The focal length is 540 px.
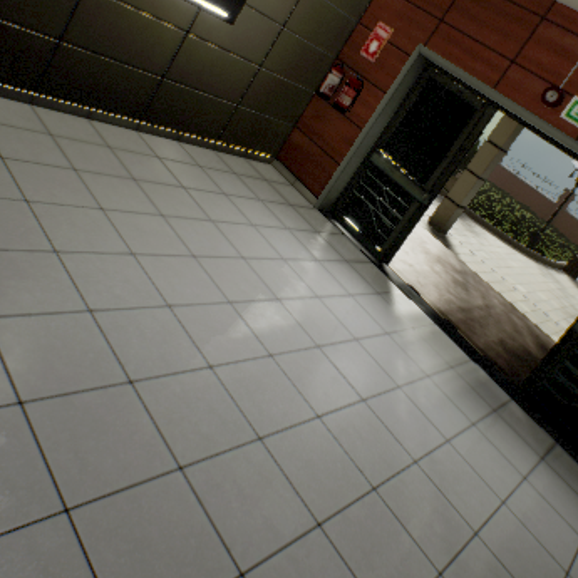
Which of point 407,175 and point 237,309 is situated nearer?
point 237,309

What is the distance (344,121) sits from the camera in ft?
20.3

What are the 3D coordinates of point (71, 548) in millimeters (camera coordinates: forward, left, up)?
(2138, 715, -850)

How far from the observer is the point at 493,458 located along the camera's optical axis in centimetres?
403

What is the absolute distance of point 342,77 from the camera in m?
6.06

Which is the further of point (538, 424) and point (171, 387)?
point (538, 424)

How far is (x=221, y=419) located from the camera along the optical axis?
2.96 metres

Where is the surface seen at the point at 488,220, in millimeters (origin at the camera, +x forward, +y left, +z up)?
(16175, -6330, 2176)

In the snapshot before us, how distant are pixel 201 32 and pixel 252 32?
58 cm

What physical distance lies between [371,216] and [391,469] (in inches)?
139

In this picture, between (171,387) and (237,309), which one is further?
(237,309)

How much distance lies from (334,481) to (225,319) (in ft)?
4.00

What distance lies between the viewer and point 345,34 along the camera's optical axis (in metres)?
6.03

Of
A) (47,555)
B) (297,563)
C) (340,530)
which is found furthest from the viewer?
(340,530)

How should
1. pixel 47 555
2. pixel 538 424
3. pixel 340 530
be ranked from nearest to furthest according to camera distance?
pixel 47 555
pixel 340 530
pixel 538 424

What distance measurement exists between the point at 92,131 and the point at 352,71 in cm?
301

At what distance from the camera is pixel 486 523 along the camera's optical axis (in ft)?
11.2

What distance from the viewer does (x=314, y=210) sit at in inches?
251

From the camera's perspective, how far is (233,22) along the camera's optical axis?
5.04m

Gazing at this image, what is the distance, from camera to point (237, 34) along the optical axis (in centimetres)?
522

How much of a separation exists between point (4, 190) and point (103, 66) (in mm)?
1813

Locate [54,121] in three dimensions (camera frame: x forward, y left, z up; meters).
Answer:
(4.62, 1.94, 1.43)

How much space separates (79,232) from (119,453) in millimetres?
1616
